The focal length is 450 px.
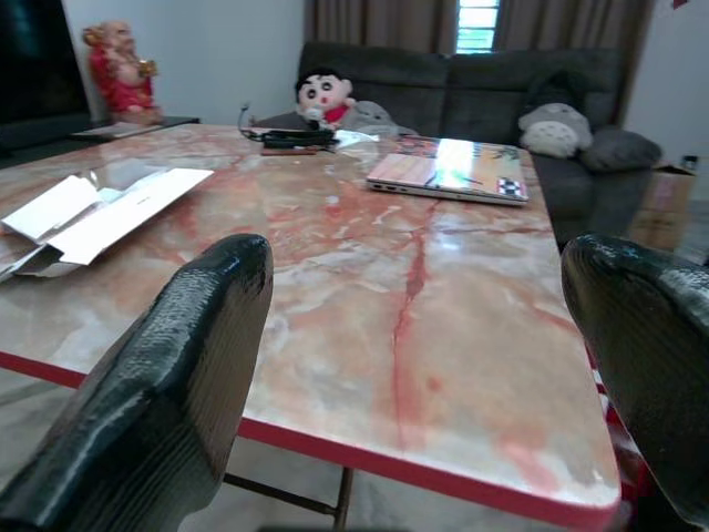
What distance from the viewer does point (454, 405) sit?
0.291 meters

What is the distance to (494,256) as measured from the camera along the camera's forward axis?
1.608 feet

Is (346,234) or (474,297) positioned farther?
(346,234)

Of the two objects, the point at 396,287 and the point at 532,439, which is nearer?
the point at 532,439

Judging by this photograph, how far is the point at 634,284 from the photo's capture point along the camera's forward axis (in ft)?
0.242

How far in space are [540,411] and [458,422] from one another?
5.6 centimetres

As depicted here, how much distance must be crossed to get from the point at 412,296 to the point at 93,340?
0.859ft

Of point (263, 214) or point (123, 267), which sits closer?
point (123, 267)

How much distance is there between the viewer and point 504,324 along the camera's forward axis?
1.230 ft

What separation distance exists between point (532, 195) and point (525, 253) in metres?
0.230

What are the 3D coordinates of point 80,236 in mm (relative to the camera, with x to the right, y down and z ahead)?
(-257, -22, 430)

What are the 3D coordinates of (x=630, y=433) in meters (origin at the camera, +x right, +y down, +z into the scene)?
(0.050, 0.031, 0.080)

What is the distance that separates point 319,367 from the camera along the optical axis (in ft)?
1.049

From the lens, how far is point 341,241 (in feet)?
1.681

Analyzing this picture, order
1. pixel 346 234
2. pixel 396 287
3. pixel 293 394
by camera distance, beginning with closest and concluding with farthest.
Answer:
pixel 293 394 → pixel 396 287 → pixel 346 234

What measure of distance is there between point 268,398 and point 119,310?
17.2 cm

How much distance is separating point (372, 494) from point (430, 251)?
2.555ft

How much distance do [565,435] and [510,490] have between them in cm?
5.9

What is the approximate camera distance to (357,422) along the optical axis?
0.902 feet

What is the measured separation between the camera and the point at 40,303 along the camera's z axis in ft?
1.267

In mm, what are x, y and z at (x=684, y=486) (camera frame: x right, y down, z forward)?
(51, 34, 68)

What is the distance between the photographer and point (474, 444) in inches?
10.32

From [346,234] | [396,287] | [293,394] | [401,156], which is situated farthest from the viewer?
[401,156]
